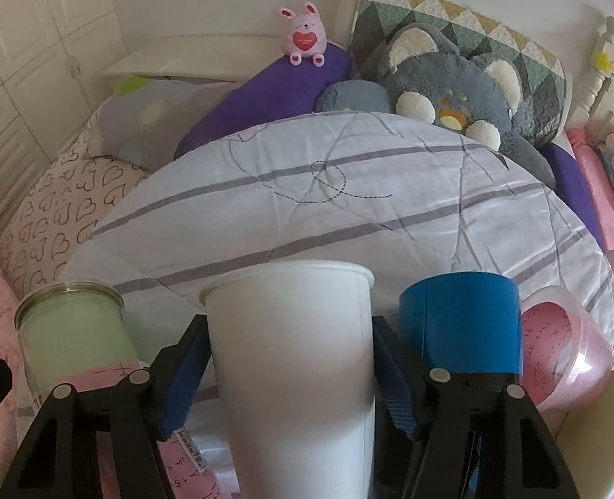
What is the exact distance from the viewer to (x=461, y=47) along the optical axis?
0.519 meters

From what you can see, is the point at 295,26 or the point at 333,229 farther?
the point at 295,26

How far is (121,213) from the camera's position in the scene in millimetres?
177

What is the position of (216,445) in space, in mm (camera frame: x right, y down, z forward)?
(-42, 95, 109)

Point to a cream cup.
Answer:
[606,431]

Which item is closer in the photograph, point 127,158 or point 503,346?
point 503,346

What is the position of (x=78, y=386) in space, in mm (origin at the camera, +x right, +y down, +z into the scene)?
(-81, 50, 68)

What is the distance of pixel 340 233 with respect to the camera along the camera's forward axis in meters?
0.171

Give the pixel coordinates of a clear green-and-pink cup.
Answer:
(76,349)

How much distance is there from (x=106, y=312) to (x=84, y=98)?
1753 mm

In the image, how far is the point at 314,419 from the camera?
7.4 cm

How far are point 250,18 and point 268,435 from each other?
130.6cm

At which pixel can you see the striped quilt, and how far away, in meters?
(339,196), 0.185 meters

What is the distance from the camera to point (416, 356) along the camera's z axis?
0.275 ft

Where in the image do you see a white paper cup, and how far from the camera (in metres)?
(293,390), 0.076 metres

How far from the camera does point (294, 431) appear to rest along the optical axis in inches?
2.88

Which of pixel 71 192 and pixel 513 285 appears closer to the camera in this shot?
pixel 513 285

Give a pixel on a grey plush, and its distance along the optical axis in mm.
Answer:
[454, 77], 504 mm

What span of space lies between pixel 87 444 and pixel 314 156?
21.1 cm

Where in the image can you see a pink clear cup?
(569, 358)

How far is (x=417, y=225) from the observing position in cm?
17.7

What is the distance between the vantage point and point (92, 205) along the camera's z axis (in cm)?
69.8

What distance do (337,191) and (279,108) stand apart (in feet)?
1.270
